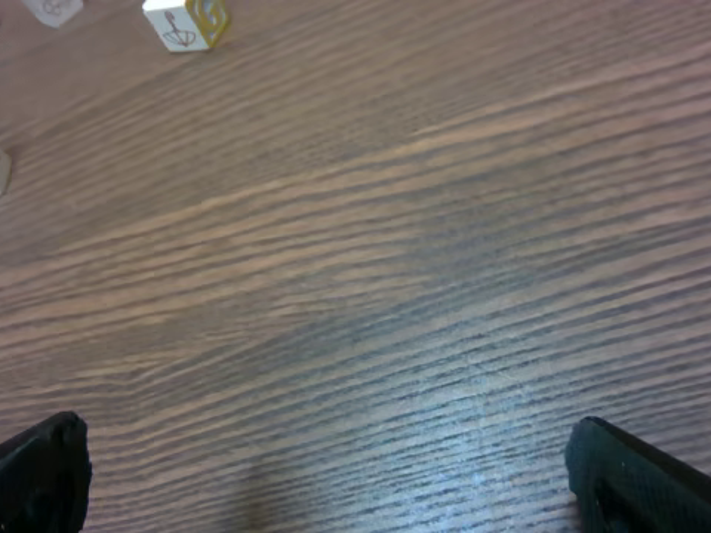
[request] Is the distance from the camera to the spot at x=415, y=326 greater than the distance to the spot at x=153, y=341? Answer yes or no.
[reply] no
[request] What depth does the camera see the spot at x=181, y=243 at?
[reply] 0.199 meters, roughly.
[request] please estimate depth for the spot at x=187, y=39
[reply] About 0.269 meters from the camera.
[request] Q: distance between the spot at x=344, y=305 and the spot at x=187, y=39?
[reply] 0.200 meters
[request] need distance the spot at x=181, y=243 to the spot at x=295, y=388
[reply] That's roughly 0.086 meters.
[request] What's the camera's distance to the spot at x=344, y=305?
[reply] 0.163 meters.
